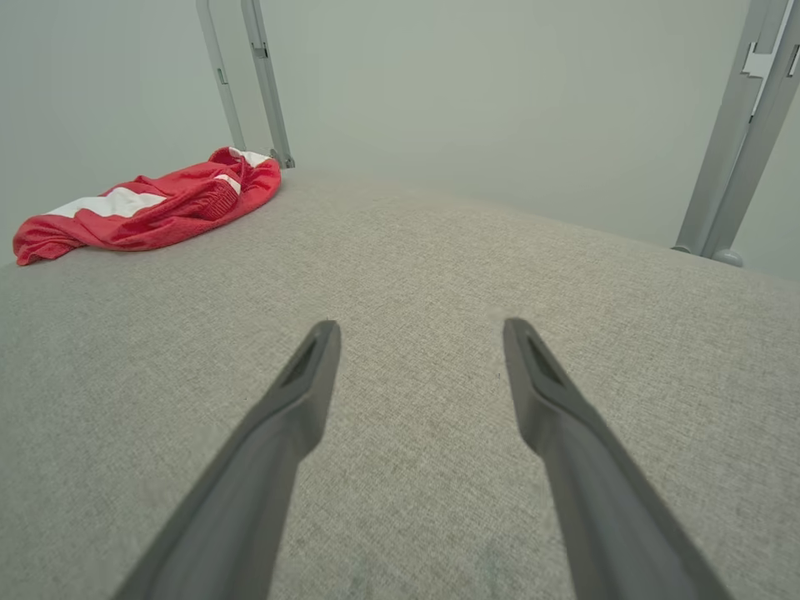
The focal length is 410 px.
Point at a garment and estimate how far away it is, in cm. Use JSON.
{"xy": [149, 213], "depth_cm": 39.6}
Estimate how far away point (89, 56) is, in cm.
77.4
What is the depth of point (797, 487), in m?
0.163
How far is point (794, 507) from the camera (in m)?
0.157
